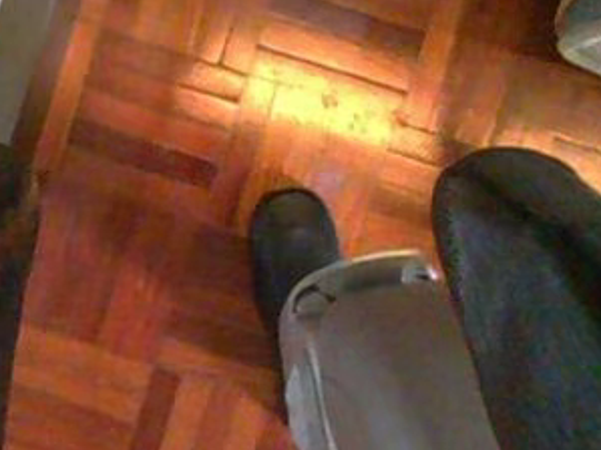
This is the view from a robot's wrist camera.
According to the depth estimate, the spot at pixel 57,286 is 64.9 centimeters from the camera.
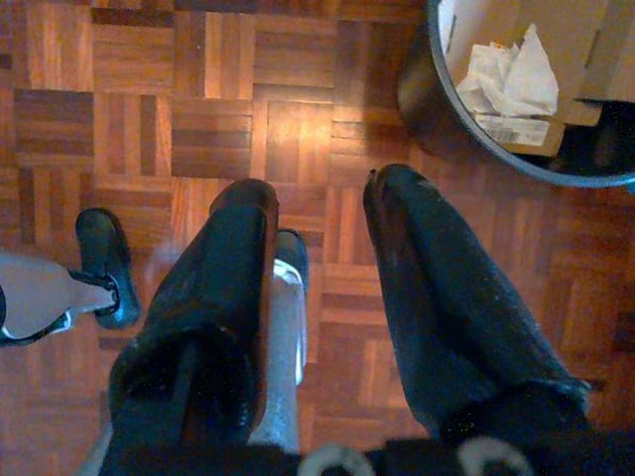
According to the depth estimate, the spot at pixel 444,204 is 8.6 centimeters from the camera.
